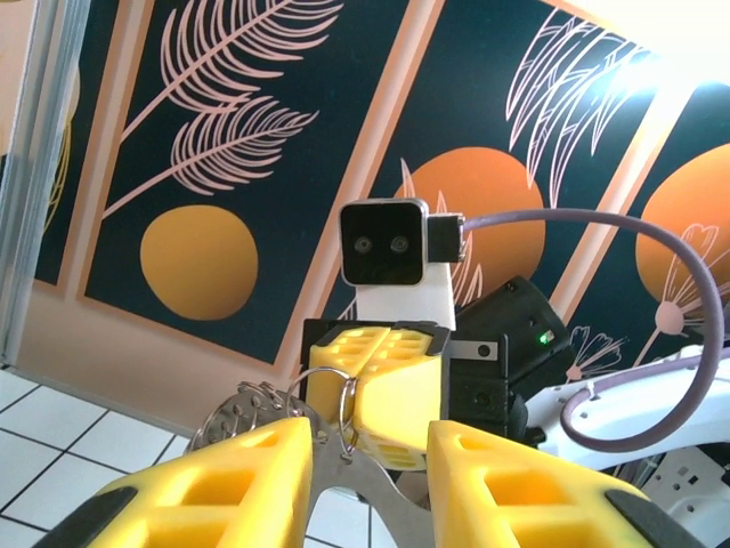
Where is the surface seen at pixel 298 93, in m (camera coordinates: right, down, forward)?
(-0.087, -0.247, 0.605)

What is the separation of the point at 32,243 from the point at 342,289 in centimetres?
46.0

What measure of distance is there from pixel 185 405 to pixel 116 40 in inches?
21.29

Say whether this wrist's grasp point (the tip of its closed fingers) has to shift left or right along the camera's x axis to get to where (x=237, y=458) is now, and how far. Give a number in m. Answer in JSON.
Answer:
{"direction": "left", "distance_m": 0.022}

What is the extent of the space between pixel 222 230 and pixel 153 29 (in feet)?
0.91

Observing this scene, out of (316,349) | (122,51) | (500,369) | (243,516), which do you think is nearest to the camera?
(243,516)

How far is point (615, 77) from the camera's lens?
59.1cm

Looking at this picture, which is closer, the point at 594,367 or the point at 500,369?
the point at 500,369

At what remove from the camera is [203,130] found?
62.1 centimetres

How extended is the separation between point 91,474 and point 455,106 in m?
0.65

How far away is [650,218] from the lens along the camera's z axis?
639 mm

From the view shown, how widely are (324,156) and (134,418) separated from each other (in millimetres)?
461

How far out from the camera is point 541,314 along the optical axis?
0.923 feet

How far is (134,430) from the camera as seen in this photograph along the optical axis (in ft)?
2.03

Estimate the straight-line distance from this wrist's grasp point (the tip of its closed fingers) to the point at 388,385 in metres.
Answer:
0.05

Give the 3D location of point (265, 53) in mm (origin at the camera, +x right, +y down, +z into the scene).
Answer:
(-129, -295, 593)

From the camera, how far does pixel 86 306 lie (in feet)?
2.27

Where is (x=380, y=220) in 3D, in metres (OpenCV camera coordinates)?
(0.009, -0.027, 0.223)

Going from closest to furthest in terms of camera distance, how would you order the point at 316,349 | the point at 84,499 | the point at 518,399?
the point at 316,349
the point at 518,399
the point at 84,499

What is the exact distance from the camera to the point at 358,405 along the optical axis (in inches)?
5.52

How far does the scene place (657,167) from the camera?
0.62m

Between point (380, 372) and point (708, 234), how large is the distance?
2.317ft

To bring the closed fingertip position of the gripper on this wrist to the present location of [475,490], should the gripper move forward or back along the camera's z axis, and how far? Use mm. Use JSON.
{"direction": "back", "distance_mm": 29}

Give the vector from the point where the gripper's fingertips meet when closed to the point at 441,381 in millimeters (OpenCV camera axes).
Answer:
(27, 3, 66)

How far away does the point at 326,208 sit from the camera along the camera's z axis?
64.5 cm

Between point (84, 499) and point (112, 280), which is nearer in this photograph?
point (84, 499)

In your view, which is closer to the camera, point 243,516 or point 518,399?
point 243,516
